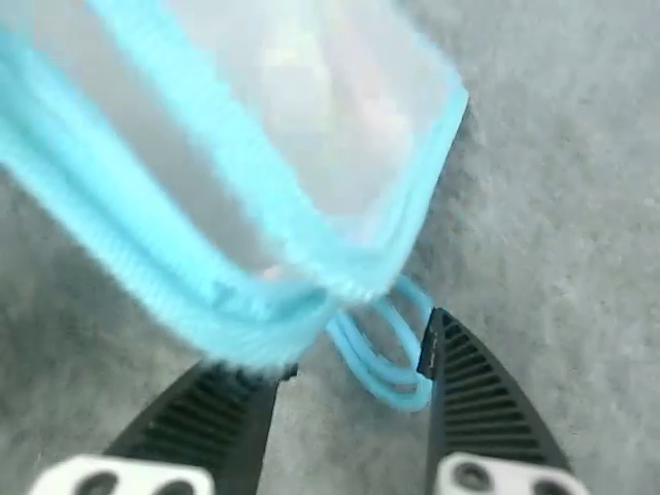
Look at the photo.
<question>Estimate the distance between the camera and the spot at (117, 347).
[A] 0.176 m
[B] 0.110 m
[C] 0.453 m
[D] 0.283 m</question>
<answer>[A] 0.176 m</answer>
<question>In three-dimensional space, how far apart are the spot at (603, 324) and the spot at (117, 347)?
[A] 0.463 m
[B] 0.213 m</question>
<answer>[B] 0.213 m</answer>
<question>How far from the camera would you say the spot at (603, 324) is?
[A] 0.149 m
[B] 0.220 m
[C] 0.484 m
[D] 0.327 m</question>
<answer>[B] 0.220 m</answer>
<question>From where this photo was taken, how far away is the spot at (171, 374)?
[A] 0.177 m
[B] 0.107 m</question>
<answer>[A] 0.177 m</answer>
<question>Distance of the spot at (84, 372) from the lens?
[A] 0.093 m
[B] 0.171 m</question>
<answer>[B] 0.171 m</answer>
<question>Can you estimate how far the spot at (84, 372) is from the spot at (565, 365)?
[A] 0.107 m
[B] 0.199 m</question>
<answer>[B] 0.199 m</answer>
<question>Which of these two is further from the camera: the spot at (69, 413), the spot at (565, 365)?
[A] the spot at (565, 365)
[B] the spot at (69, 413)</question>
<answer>[A] the spot at (565, 365)</answer>
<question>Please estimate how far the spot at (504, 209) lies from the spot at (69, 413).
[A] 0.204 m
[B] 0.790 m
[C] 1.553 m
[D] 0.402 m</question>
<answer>[A] 0.204 m</answer>
